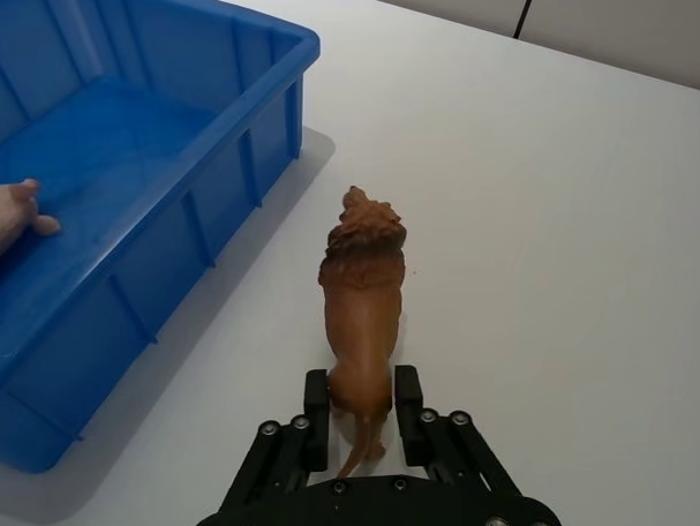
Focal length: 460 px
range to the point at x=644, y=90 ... 36.3 centimetres
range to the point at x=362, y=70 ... 35.3 centimetres
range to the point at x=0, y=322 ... 19.9 centimetres
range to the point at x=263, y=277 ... 22.7 centimetres
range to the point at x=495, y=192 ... 28.1 centimetres
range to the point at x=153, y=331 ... 20.0 centimetres
